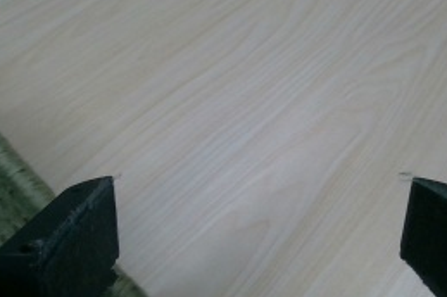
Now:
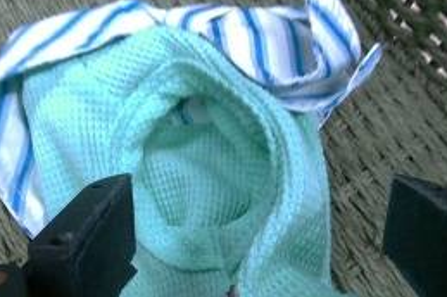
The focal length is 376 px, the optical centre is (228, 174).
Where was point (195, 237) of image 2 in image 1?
out of view
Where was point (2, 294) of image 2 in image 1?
on the gripper
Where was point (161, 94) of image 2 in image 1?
out of view
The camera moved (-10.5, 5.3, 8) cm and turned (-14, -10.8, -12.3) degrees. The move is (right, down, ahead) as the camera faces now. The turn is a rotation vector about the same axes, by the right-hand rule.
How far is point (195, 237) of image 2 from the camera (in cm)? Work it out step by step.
Same point in image 1: out of view, so can't triangulate
Depth ≈ 13.3 cm
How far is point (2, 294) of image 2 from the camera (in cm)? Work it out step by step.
Same point in image 1: it moves with the camera, so can't triangulate
Depth ≈ 6.1 cm
